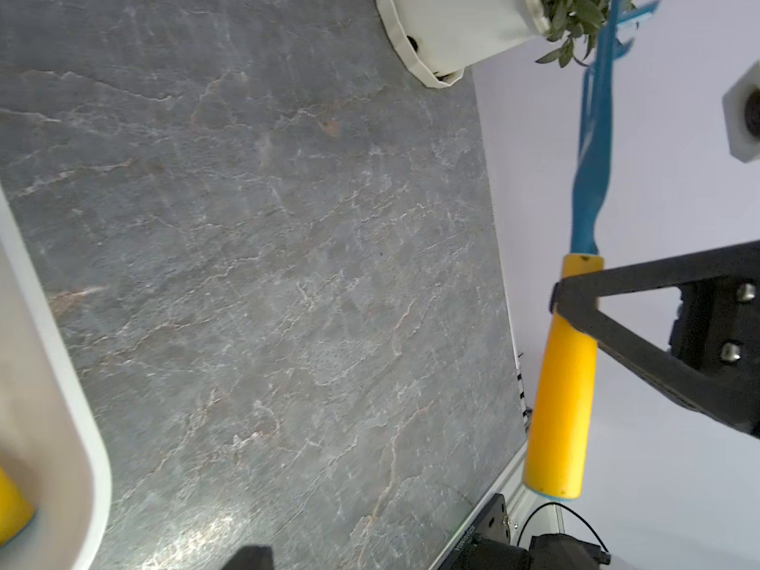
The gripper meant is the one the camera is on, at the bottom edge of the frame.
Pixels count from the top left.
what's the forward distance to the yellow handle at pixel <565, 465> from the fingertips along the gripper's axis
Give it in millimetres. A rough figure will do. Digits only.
58
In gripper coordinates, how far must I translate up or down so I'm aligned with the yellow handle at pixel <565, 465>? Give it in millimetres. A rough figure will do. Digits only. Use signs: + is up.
-27
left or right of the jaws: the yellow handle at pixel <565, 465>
right
